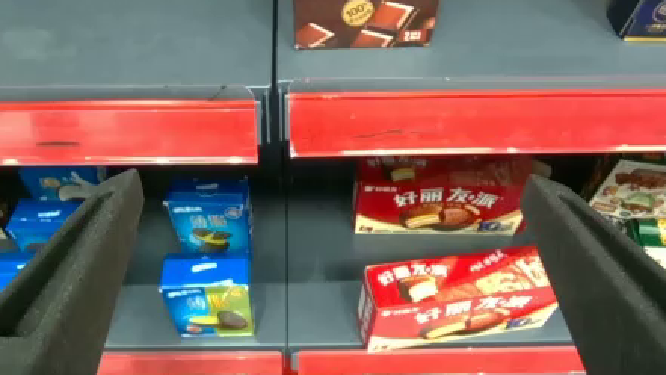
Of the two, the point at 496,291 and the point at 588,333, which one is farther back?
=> point at 496,291
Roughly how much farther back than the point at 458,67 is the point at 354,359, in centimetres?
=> 27.2
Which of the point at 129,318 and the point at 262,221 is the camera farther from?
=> point at 262,221
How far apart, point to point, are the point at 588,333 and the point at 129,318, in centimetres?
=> 56.7
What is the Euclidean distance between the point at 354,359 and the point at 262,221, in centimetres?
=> 22.0
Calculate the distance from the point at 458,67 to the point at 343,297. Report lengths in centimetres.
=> 37.6
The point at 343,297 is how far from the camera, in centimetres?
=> 60.8
